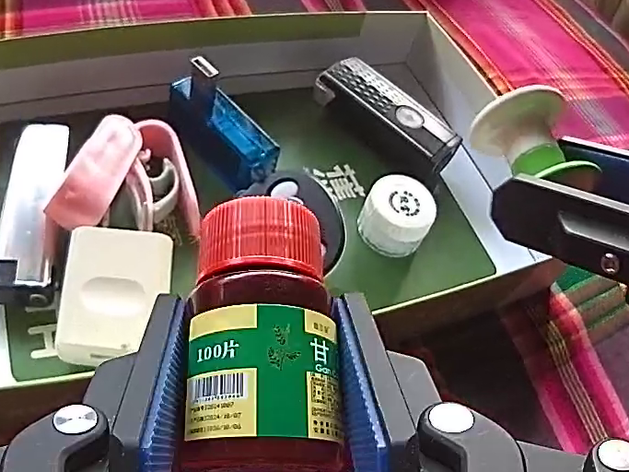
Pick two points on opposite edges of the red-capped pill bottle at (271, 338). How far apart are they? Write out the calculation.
Actual size ≈ 2.8 cm
Opposite edges: (188, 338), (336, 338)
Size in the image = 336 - 188 = 148 px
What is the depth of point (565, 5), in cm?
42.8
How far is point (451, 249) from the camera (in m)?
0.221
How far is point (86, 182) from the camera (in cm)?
18.0
